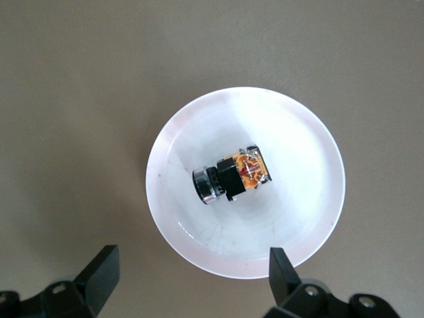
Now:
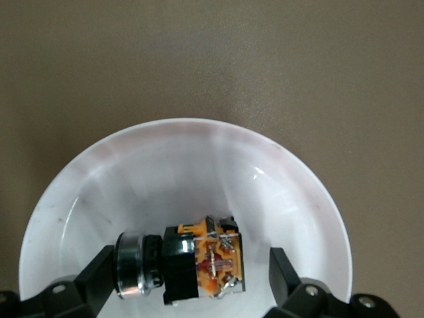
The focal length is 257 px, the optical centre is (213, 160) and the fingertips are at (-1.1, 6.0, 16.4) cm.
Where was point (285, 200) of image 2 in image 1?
[286, 124]
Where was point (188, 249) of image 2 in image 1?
[231, 165]
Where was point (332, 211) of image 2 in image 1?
[316, 121]
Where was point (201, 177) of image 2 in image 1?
[229, 127]
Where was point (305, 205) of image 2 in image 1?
[300, 122]
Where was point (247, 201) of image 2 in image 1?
[262, 132]
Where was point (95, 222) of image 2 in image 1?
[178, 171]
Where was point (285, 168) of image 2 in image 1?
[280, 104]
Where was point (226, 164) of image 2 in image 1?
[242, 114]
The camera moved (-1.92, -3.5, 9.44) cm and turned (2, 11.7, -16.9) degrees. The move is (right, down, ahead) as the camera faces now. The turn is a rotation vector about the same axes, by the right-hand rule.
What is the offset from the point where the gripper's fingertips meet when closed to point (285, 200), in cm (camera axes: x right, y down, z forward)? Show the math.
In image 1: (286, 124)
Lens distortion: small
Corrected for the turn = (286, 124) rotated by (-2, -11.7, 16.9) degrees = (238, 149)
Disparity in y = 149 − 200 = -51 px
Pixels from centre = 149 − 160 = -11 px
Depth = (focal length × move down − pixels from centre × move ahead) ÷ disparity = (257 × (-3.5) − (-11) × 9.44) ÷ (-51) = (-899.5 − (-103.84)) ÷ (-51) = -795.66 ÷ (-51) = 15.6 cm
Right of the camera = (x − centre x) × depth ÷ focal length = (285 − 213) × 15.6 ÷ 257 = 4.4 cm
Down from the camera = (y − centre y) × depth ÷ focal length = (200 − 160) × 15.6 ÷ 257 = 2.4 cm
Offset = (right, down, depth) − fingertips = (4.4, 2.4, 15.6) − (-1.1, 6.0, 16.4) = (5.5, -3.6, -0.8) cm
Would closing now pinch that exact spot? no
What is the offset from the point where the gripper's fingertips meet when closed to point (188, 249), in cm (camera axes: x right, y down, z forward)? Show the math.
In image 1: (231, 165)
Lens distortion: small
Corrected for the turn = (231, 165) rotated by (-2, -11.7, 16.9) degrees = (175, 171)
Disparity in y = 171 − 249 = -78 px
Pixels from centre = 171 − 160 = 11 px
Depth = (focal length × move down − pixels from centre × move ahead) ÷ disparity = (257 × (-3.5) − 11 × 9.44) ÷ (-78) = (-899.5 − 103.84) ÷ (-78) = -1003.34 ÷ (-78) = 12.9 cm
Right of the camera = (x − centre x) × depth ÷ focal length = (188 − 213) × 12.9 ÷ 257 = -1.3 cm
Down from the camera = (y − centre y) × depth ÷ focal length = (249 − 160) × 12.9 ÷ 257 = 4.5 cm
Offset = (right, down, depth) − fingertips = (-1.3, 4.5, 12.9) − (-1.1, 6.0, 16.4) = (-0.2, -1.5, -3.5) cm
Would closing now pinch that exact spot? no
